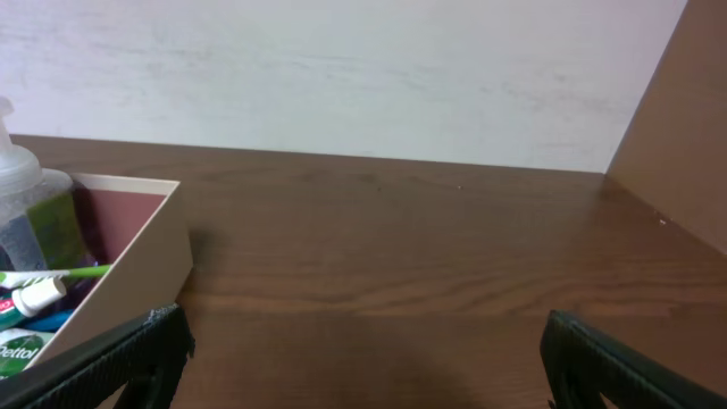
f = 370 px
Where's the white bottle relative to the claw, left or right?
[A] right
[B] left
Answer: B
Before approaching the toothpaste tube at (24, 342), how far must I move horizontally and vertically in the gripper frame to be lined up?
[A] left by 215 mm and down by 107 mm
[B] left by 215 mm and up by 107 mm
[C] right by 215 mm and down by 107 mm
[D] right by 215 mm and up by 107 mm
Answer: A
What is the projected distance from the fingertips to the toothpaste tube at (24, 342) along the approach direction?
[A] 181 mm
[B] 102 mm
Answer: B
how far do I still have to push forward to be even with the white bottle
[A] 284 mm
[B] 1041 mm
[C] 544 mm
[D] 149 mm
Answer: D
